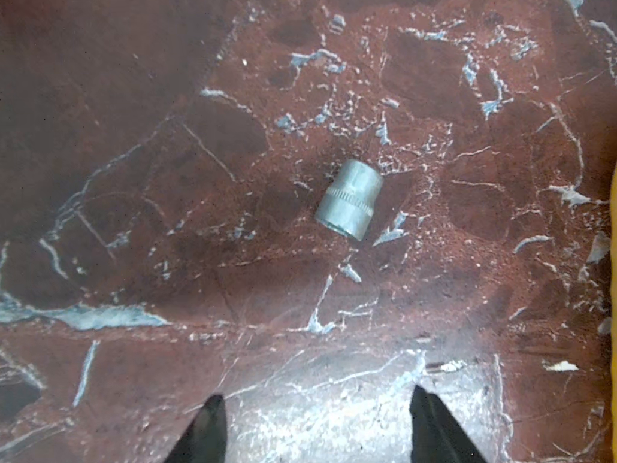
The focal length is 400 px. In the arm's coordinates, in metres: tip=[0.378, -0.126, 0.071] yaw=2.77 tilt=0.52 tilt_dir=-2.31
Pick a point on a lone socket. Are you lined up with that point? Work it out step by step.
Lone socket: at (348, 199)
Spot straight below the gripper: (292, 332)
Offset right in the picture ≈ 0.017 m
Offset up in the picture ≈ 0.045 m
Picture right, in the arm's axes = (cos(yaw), sin(yaw)) = (cos(2.77), sin(2.77)) = (-0.932, 0.363)
Picture up, in the arm's axes = (-sin(yaw), cos(yaw)) = (-0.363, -0.932)
Move = offset right × picture right + offset up × picture up = 0.017 × (-0.932, 0.363) + 0.045 × (-0.363, -0.932) = (-0.032, -0.036) m
Goal = tip + move = (0.378, -0.126) + (-0.032, -0.036) = (0.346, -0.162) m
Distance to move = √((-0.032)² + (-0.036)²) = 0.048 m
Lined up (within 0.02 m)? 0.048 ≥ 0.02, so no
